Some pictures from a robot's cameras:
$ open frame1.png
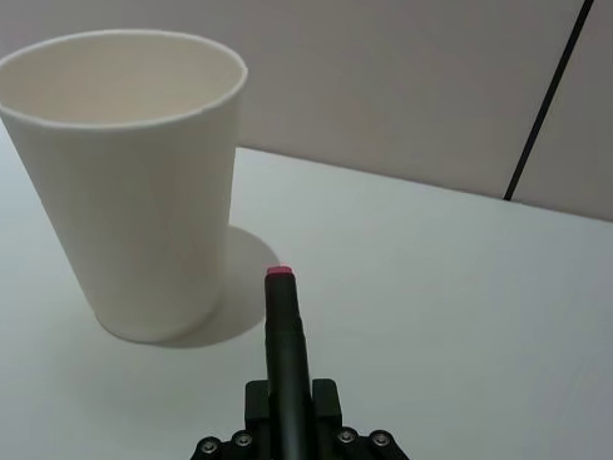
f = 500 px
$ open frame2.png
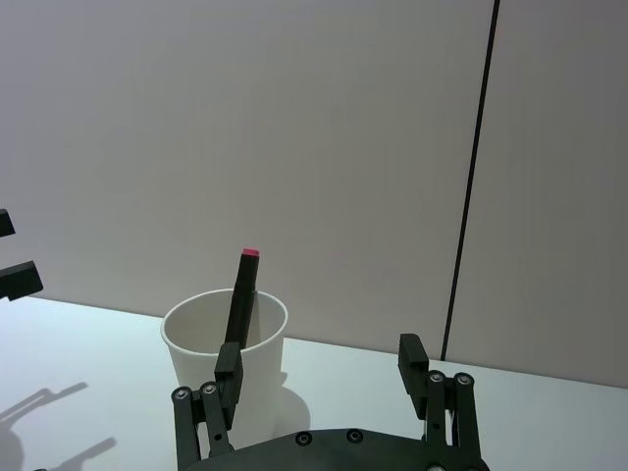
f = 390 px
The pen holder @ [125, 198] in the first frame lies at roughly 18 cm from the camera.
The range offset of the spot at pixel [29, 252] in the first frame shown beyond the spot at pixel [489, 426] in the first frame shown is 6 cm.
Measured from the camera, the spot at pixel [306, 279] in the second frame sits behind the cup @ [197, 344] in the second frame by 12 cm.
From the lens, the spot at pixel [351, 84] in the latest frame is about 34 cm away.
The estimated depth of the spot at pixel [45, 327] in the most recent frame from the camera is 46 cm.
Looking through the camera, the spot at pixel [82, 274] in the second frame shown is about 50 cm away.
